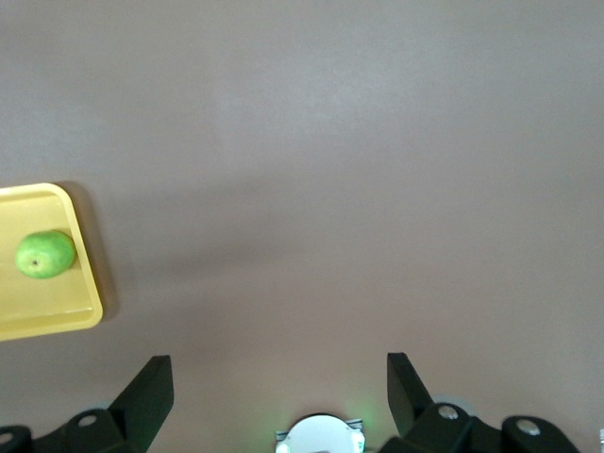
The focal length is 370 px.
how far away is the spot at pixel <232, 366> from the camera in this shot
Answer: approximately 0.724 m
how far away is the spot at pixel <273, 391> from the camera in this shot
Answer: approximately 0.745 m
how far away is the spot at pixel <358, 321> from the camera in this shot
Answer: approximately 0.717 m
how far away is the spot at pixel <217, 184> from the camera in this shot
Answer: approximately 0.632 m
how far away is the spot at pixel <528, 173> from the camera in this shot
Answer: approximately 0.661 m
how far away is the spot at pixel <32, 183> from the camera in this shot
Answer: approximately 0.612 m
